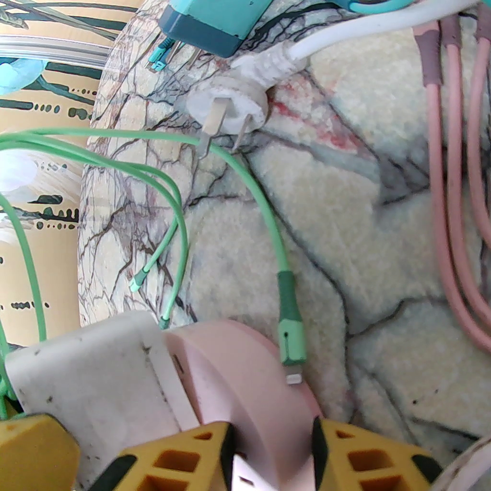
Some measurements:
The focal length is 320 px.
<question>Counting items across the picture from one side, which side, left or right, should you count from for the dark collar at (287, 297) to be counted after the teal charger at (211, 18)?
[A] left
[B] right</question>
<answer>[A] left</answer>
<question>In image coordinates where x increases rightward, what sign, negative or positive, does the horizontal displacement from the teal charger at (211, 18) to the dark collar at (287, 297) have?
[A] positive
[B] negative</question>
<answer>[A] positive</answer>
